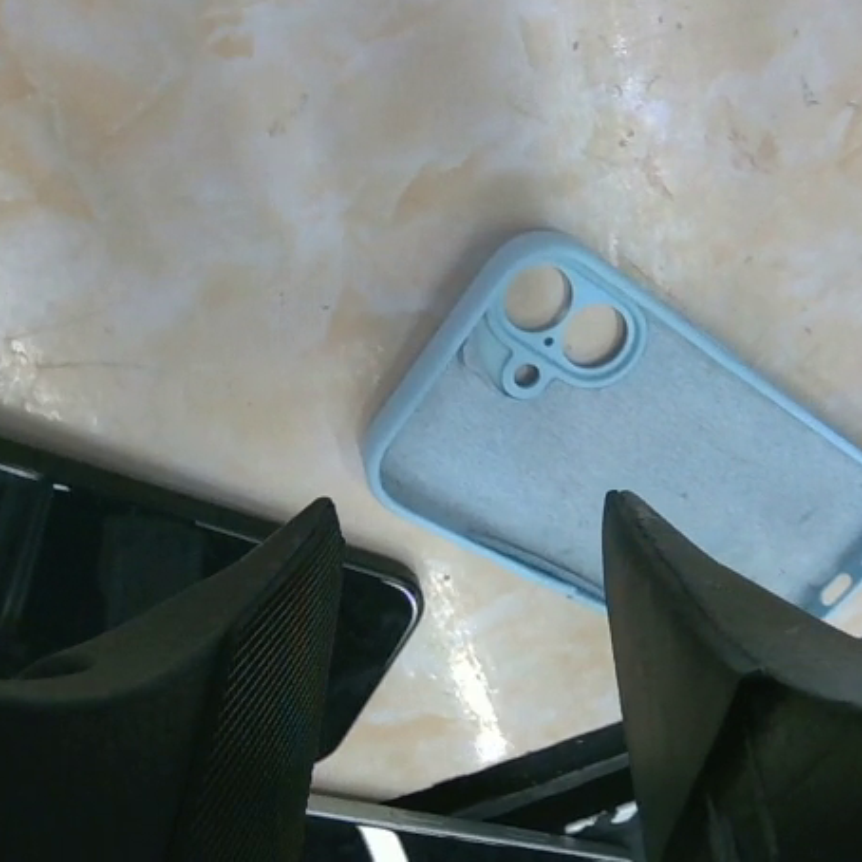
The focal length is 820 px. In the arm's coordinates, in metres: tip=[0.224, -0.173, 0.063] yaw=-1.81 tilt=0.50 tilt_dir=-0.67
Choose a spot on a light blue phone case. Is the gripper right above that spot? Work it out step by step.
Light blue phone case: pixel (513, 430)
Where the gripper would land: (427, 405)
Error right in the picture: about 0.022 m
Error up in the picture: about -0.009 m
Picture right, in the arm's axes = (cos(yaw), sin(yaw)) = (cos(-1.81), sin(-1.81)) = (-0.237, -0.972)
Picture up, in the arm's axes = (-sin(yaw), cos(yaw)) = (0.972, -0.237)
Move = error right * picture right + error up * picture up = 0.022 * (-0.237, -0.972) + (-0.009) * (0.972, -0.237) = (-0.014, -0.019) m
Goal = tip + move = (0.224, -0.173) + (-0.014, -0.019) = (0.210, -0.192) m
Distance to move = sqrt((-0.014)^2 + (-0.019)^2) = 0.024 m
Lined up (within 0.02 m)? 0.024 >= 0.02, so no
